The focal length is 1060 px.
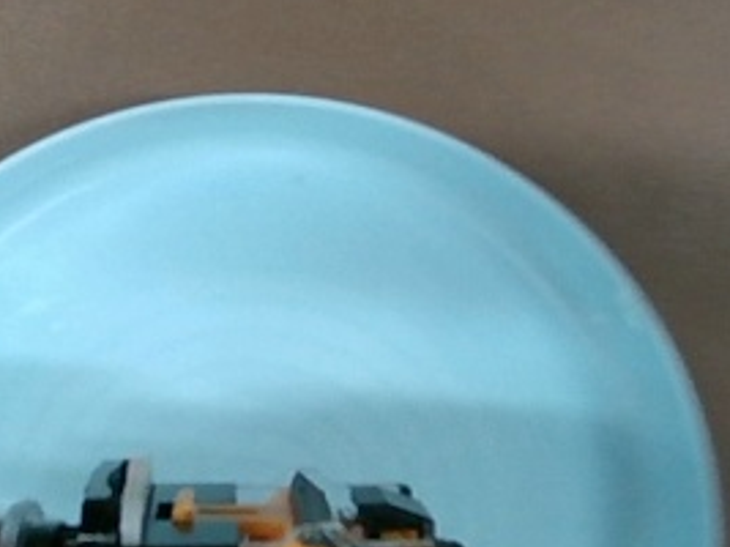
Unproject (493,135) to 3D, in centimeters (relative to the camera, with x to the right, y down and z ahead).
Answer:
(2.6, -2.9, 22.2)

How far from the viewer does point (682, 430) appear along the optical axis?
0.718 feet

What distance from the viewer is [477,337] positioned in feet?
0.71

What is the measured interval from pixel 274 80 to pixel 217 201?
28 mm

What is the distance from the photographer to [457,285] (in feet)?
0.71

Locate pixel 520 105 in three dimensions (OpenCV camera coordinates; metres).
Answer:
(0.032, -0.035, 0.222)

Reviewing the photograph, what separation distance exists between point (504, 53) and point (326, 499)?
4.44 inches

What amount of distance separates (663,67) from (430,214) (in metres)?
0.06

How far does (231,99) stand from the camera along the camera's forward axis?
0.20 metres

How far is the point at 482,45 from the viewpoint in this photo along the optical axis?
21.9cm

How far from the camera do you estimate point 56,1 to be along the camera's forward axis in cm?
20.5

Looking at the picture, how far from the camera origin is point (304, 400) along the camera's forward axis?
216 mm

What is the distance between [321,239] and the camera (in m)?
0.21

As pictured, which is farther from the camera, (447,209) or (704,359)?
(704,359)

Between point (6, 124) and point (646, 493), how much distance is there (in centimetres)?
15.0

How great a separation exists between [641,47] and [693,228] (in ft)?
0.13

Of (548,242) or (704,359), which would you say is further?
(704,359)

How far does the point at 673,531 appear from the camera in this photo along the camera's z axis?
223 mm

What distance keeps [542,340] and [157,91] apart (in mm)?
92

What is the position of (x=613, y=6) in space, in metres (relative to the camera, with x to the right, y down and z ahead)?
(0.051, -0.055, 0.221)
